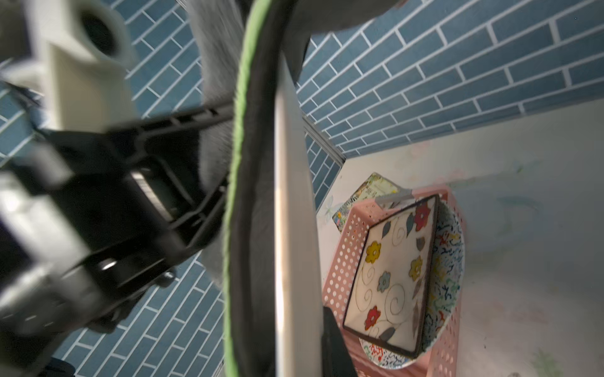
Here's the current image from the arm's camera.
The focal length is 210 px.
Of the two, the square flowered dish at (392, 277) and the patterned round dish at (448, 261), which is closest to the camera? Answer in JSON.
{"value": "patterned round dish"}
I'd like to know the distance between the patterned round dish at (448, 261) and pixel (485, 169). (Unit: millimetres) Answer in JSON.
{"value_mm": 237}
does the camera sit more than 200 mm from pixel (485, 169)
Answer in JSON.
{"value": true}
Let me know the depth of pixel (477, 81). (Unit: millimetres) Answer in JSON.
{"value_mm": 428}
